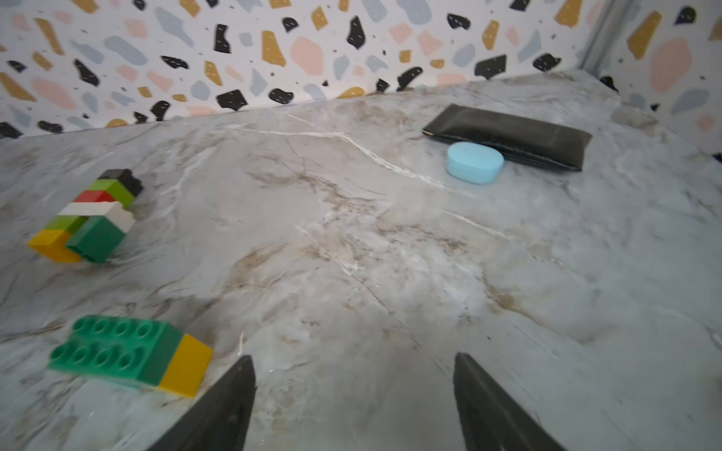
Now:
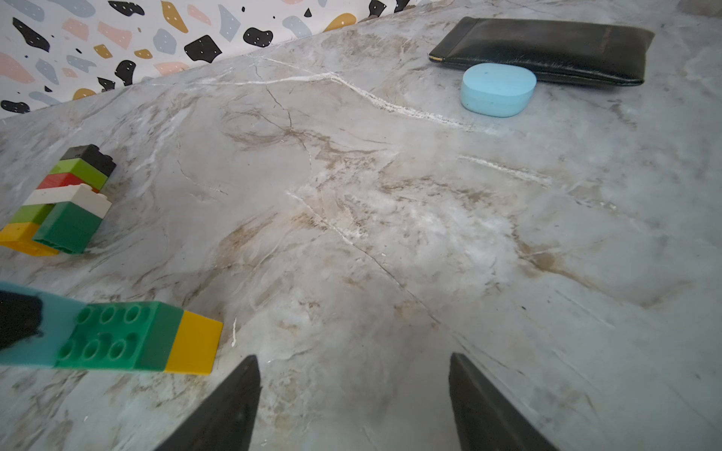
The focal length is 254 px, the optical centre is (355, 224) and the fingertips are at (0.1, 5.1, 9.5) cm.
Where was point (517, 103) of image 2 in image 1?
[489, 175]
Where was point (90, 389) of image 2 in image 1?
[98, 387]
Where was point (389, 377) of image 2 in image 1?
[375, 389]
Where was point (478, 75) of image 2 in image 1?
[459, 150]
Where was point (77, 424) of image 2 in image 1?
[82, 419]
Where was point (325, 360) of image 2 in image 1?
[320, 372]
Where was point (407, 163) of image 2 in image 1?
[400, 212]
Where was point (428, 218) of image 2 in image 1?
[415, 259]
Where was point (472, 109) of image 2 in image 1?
[455, 175]
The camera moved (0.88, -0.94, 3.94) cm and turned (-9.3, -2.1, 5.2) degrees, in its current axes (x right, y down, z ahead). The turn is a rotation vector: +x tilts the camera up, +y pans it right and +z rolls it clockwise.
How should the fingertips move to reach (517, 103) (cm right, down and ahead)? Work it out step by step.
Same point in image 1: (489, 175)
Lens distortion: small
With the camera's turn undone = (489, 175) rotated by (9.3, 2.1, -5.2) degrees = (501, 115)
Disparity in x = 501 - 517 = -16 px
Pixels from centre = 501 - 355 = 146 px
Depth = (focal length * move right - pixels from centre * move ahead) / disparity = (254 * 0.88 - 146 * 3.94) / (-16) = (223.52 - 575.24) / (-16) = -351.72 / (-16) = 22.0 cm
Right of the camera ~ 14.2 cm
Down from the camera ~ -9.7 cm
From the fingertips = (right, down, depth) - fingertips = (14.2, -9.7, 22.0) - (0.1, 5.1, 9.5) = (14.1, -14.8, 12.5) cm
Would closing now pinch that exact spot? no
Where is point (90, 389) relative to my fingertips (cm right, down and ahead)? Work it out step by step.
Same point in image 1: (98, 387)
Lens distortion: small
With the camera's turn undone = (98, 387) rotated by (9.3, 2.1, -5.2) degrees = (149, 349)
Disparity in x = 149 - 90 = 59 px
Pixels from centre = 149 - 355 = -206 px
Depth = (focal length * move right - pixels from centre * move ahead) / disparity = (254 * 0.88 - (-206) * 3.94) / 59 = (223.52 - (-811.64)) / 59 = 1035.16 / 59 = 17.5 cm
Right of the camera ~ -18.3 cm
Down from the camera ~ 10.6 cm
From the fingertips = (right, down, depth) - fingertips = (-18.3, 10.6, 17.5) - (0.1, 5.1, 9.5) = (-18.4, 5.5, 8.0) cm
Would closing now pinch that exact spot? no
